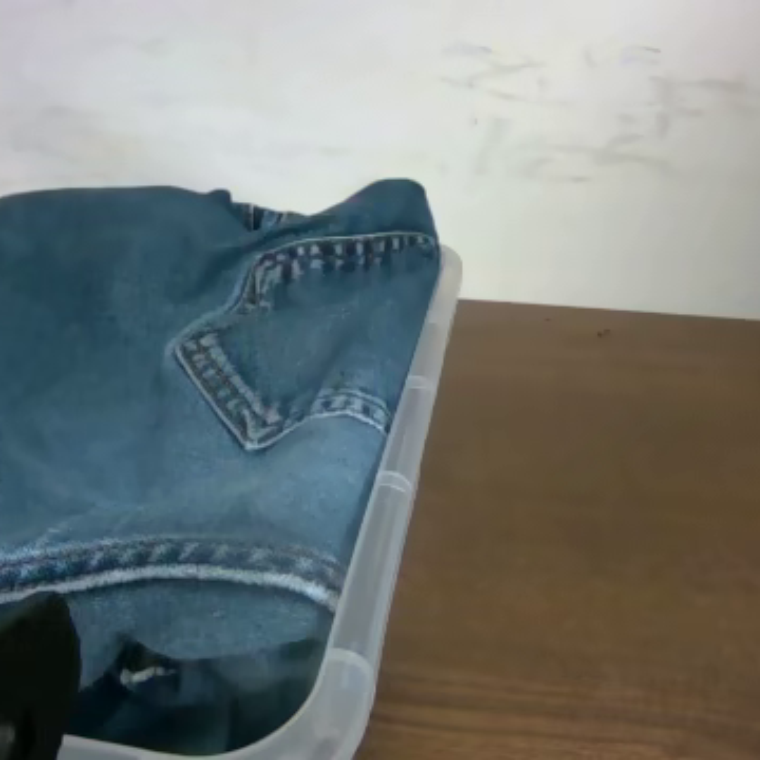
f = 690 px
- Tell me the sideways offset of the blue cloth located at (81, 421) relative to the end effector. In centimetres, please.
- left 10.3 cm
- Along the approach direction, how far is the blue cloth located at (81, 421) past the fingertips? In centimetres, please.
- 12.1 cm
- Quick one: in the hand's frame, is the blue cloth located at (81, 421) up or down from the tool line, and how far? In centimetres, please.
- down 3.2 cm
